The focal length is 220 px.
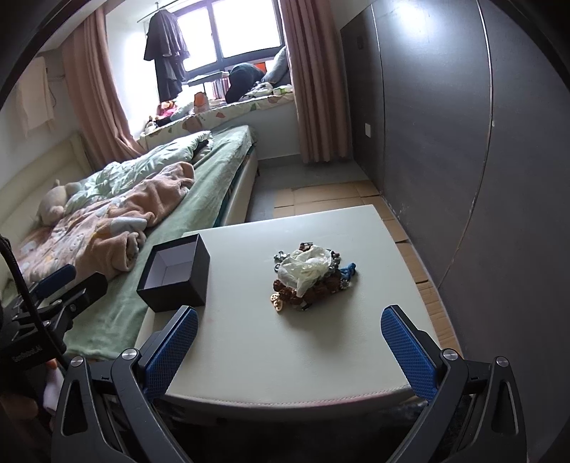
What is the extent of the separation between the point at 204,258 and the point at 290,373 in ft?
0.793

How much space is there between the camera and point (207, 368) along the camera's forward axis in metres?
0.234

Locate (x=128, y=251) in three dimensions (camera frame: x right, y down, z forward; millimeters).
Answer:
(-372, 15, 411)

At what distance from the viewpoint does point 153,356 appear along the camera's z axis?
0.064 m

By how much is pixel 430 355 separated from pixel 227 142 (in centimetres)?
130.4

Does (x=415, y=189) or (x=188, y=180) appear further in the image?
(x=415, y=189)

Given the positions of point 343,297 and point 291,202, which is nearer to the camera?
point 343,297

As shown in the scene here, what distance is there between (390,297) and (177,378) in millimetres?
305

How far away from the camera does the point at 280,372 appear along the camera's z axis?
22.1 centimetres

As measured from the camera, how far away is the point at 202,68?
184.8 cm

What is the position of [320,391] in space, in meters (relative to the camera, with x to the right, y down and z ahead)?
(0.035, 0.156, 0.195)

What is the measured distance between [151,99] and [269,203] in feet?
6.794

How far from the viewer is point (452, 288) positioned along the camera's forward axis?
598 mm

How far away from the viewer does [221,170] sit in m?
0.832

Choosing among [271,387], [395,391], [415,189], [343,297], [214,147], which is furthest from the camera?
[214,147]

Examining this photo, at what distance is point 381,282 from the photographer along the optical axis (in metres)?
0.291

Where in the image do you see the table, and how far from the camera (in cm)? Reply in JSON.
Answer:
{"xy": [320, 356], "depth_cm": 23.0}

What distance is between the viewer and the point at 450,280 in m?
0.613
